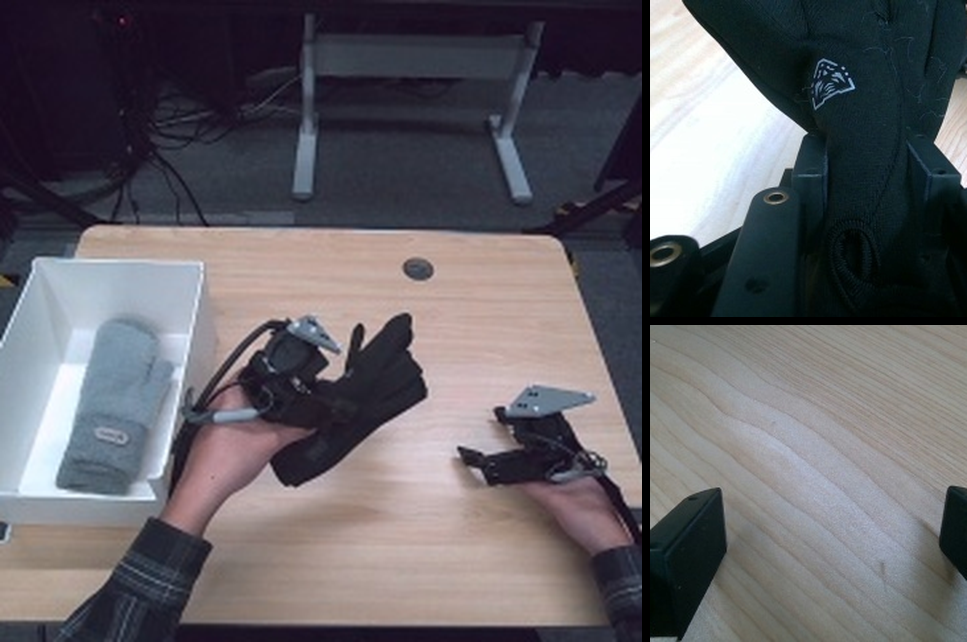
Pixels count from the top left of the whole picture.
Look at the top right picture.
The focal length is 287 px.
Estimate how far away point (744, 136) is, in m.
0.24
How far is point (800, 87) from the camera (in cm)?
11.6
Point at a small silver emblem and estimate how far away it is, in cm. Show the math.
Pixel: (828, 82)
Opposite edges: (811, 88), (846, 69)
Size in the image = √((846 − 811)² + (88 − 69)²) = 40 px
Real size ≈ 1.4 cm
Distance = focal length × real size ÷ size in the image = 287 × 1.4 ÷ 40 = 10.0 cm
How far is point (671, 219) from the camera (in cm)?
20.8
